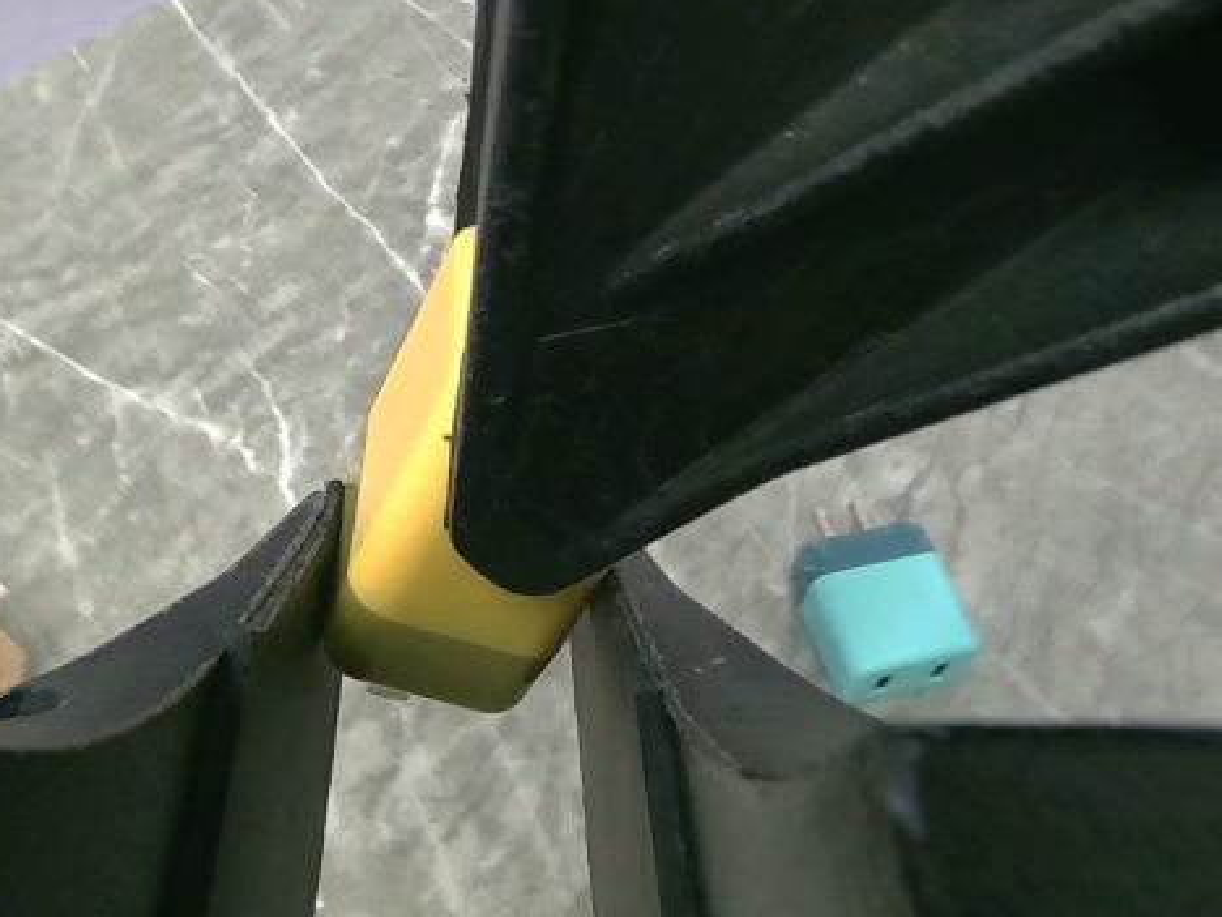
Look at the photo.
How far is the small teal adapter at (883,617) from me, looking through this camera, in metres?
0.298 m.
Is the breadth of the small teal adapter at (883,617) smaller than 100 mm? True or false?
true
